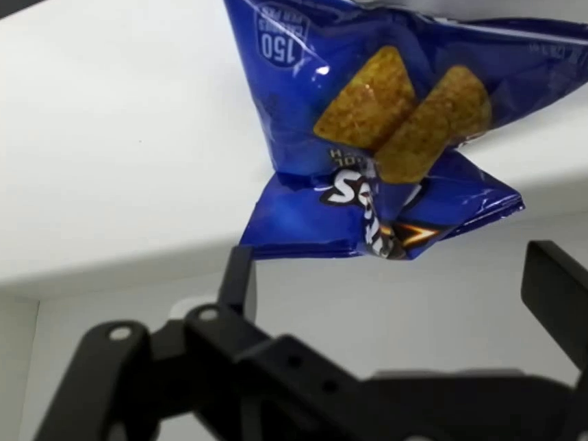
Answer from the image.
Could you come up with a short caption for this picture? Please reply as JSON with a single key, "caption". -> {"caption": "A blue chip bag rests on a white surface near a black gripper"}
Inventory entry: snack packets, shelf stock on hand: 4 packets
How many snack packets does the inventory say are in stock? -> 4 packets
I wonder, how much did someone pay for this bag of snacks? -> I can't tell what it cost, because no price can be seen in the photo.
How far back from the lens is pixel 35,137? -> 24.6 cm
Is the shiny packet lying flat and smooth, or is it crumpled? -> The packet is crumpled, with creases and folds in it.
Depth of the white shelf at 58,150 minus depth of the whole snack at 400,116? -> 9.5 cm
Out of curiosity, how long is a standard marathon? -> A standard marathon is about 42.2 kilometres, or 26.2 miles, long.
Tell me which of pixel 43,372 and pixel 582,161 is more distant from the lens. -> pixel 43,372
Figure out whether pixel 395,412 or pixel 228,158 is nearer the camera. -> pixel 395,412
